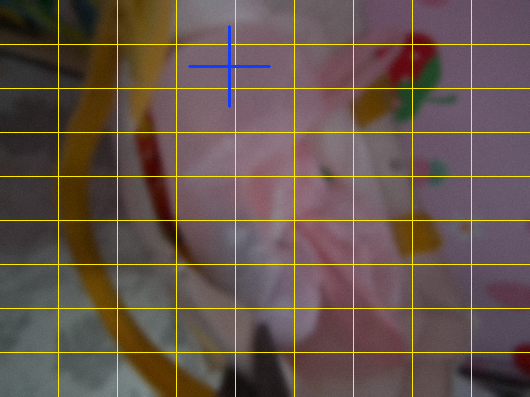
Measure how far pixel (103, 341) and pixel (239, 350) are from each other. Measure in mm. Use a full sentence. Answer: distance from pixel (103, 341) to pixel (239, 350) is roughly 213 mm
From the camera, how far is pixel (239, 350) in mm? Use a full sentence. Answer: The distance between the lens and pixel (239, 350) is 71 mm.
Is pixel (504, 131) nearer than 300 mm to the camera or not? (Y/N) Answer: N.
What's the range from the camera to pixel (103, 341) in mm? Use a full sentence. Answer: Along the camera's viewing axis, pixel (103, 341) is 200 mm out.
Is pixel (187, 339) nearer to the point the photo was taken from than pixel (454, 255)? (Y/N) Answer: Y.
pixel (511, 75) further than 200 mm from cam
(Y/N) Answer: Y.
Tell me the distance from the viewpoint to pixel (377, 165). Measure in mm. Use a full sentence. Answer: Seen from the camera, pixel (377, 165) lies at a depth of 249 mm.
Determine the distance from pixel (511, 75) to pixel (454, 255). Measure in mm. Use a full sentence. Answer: From pixel (511, 75) to pixel (454, 255) it is 331 mm.
